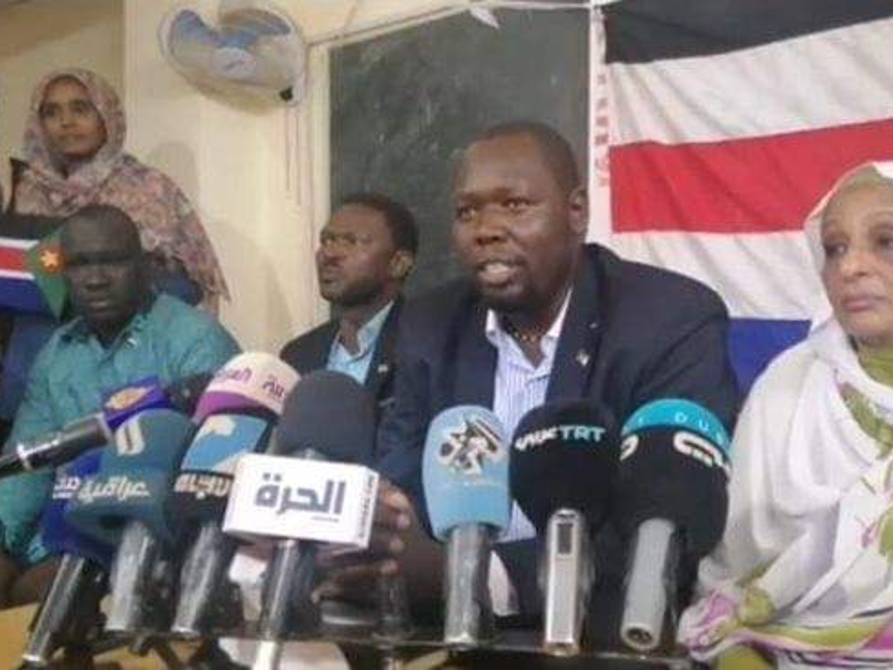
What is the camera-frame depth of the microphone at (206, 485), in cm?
135.9
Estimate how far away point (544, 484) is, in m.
1.141
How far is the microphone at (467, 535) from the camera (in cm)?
117.5
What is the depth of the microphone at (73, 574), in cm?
146.1
